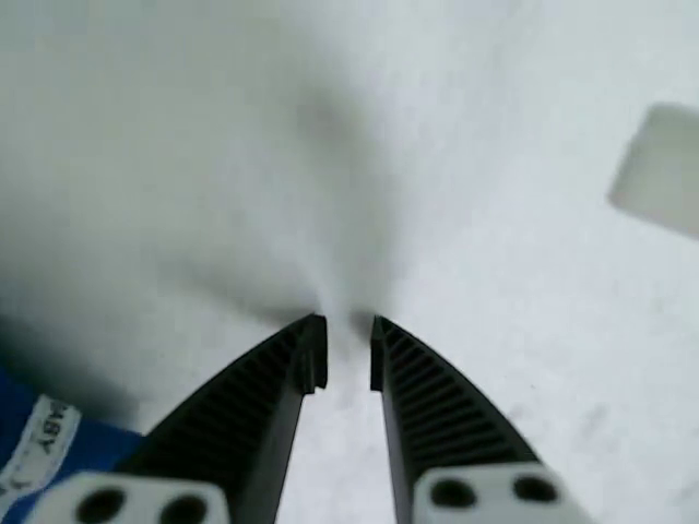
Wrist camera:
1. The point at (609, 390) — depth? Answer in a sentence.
I'd say 14.1 cm.
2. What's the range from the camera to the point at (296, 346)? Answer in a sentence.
That's 11.6 cm.
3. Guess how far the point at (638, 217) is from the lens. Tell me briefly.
Maybe 12.4 cm.
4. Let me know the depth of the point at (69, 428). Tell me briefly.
Approximately 11.9 cm.
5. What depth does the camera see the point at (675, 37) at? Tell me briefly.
Maybe 10.8 cm.
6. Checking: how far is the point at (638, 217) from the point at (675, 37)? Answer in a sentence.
The distance is about 4.1 cm.
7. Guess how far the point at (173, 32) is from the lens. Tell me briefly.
10.4 cm, roughly.
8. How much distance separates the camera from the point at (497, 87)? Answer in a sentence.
That's 11.1 cm.
